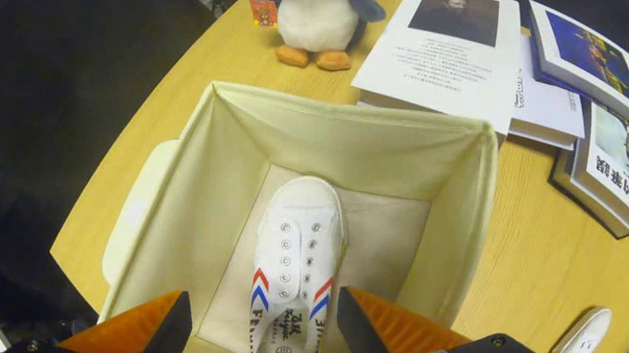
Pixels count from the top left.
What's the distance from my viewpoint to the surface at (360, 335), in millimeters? I'd say 113 millimeters.
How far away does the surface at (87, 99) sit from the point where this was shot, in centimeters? I'd estimate 66.6 centimeters.
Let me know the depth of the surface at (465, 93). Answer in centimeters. 26.6 centimeters.
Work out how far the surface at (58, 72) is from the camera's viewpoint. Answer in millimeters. About 545 millimeters from the camera.
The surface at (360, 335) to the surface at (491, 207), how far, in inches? It comes to 3.8 inches.
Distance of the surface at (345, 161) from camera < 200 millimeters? no
